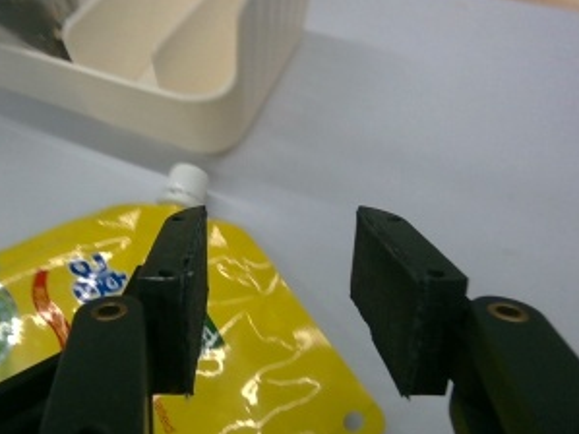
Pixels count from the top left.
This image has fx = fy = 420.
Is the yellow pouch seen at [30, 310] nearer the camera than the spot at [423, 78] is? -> yes
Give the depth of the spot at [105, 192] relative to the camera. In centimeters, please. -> approx. 21.0 centimeters
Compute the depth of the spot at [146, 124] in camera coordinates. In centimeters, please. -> approx. 20.7 centimeters
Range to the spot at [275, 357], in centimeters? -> approx. 16.2 centimeters
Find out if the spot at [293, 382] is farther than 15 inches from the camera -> no
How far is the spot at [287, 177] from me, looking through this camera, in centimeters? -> approx. 22.1 centimeters
